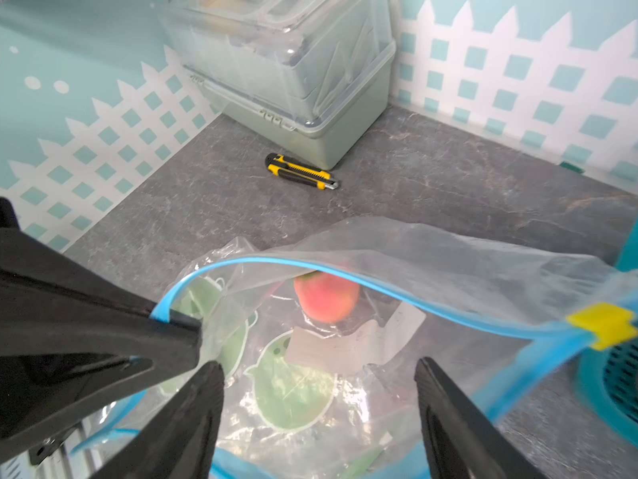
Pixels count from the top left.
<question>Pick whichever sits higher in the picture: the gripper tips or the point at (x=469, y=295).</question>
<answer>The point at (x=469, y=295) is higher in the picture.</answer>
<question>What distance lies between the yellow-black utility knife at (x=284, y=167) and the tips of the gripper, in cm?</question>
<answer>Roughly 44.6 centimetres.</answer>
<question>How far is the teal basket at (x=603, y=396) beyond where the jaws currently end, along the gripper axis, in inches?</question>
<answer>Approximately 2.5 inches.</answer>
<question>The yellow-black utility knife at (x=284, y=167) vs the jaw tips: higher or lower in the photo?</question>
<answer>In the photo, the yellow-black utility knife at (x=284, y=167) appears higher than the jaw tips.</answer>
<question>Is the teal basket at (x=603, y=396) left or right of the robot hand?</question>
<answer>That's right.</answer>
